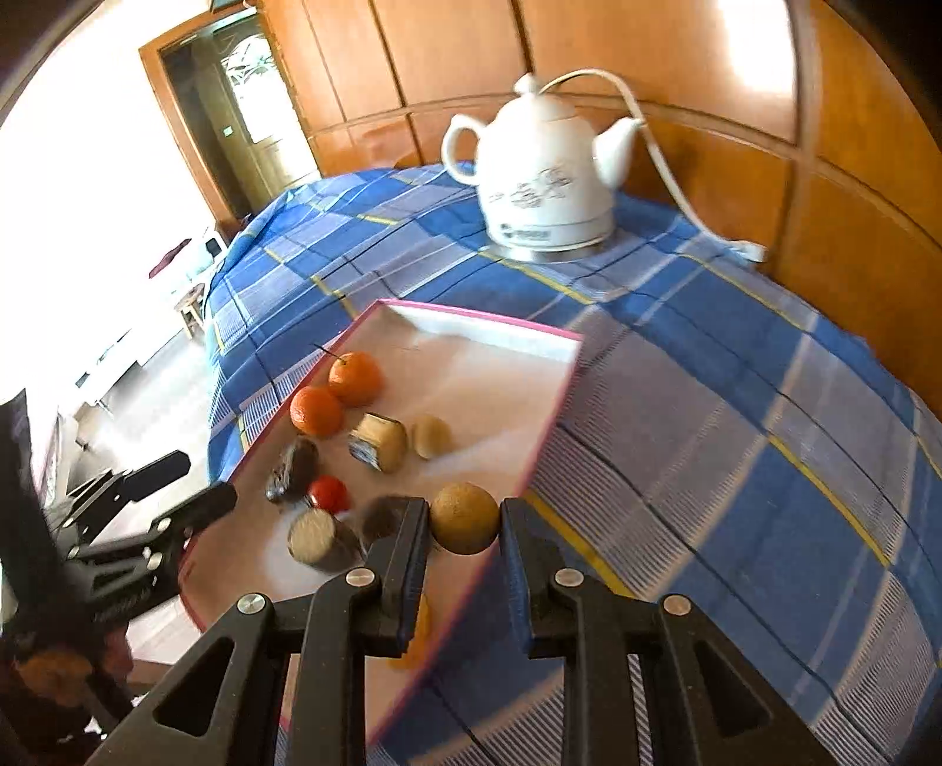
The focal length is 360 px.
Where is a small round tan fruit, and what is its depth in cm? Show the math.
Position in the image: (465, 514)
Edges: (464, 482), (464, 554)
Apparent size = 554 − 482 = 72 px
Actual size ≈ 2.3 cm
Depth = focal length × actual size ÷ apparent size = 360 × 2.3 ÷ 72 = 11.5 cm
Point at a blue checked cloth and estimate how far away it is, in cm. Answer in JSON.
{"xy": [734, 456], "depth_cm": 18.9}
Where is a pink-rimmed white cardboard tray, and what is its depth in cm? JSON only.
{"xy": [495, 376], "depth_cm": 26.1}
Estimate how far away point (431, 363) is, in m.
0.283
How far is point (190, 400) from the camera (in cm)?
131.9
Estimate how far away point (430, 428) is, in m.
0.217
